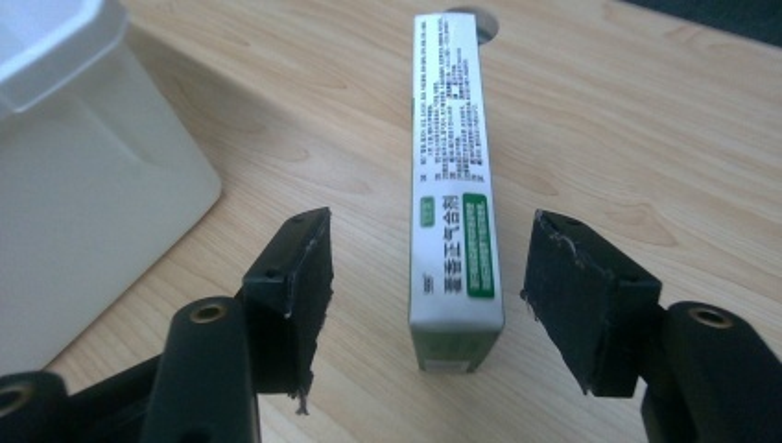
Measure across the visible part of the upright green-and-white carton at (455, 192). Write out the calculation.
True size: about 2.6 cm
Opposite edges: (412, 192), (491, 192)
Size in pixels = 491 - 412 = 79 px
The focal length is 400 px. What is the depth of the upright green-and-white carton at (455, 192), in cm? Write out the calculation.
Depth = focal length * true size / size in pixels = 400 * 2.6 / 79 = 13.2 cm
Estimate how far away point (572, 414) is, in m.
0.183
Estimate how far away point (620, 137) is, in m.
0.254
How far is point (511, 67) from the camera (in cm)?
28.8
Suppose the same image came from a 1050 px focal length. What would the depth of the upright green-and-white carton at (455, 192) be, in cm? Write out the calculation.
Depth = focal length * true size / size in pixels = 1050 * 2.6 / 79 = 34.6 cm
